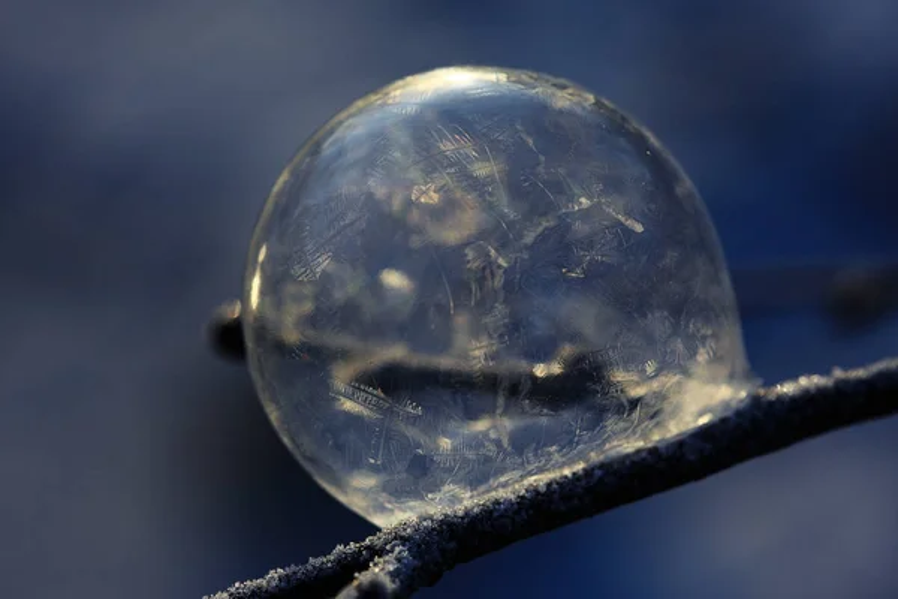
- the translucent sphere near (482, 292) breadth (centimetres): 3.9
